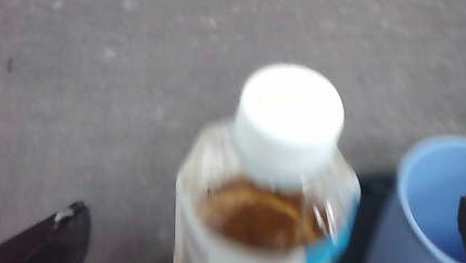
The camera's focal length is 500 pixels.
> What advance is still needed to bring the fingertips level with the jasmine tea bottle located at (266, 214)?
Around 0.024m to go.
